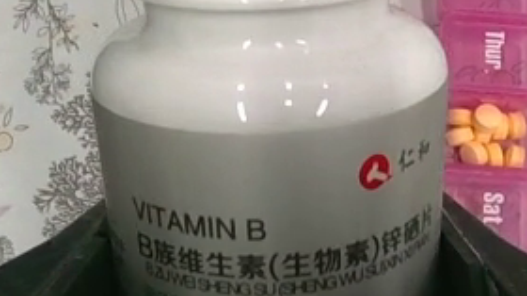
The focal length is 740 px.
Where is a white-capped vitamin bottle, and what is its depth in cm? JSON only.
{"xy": [273, 102], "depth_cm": 8.6}
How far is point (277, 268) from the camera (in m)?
0.091
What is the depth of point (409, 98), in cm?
9.1
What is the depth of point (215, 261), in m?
0.092
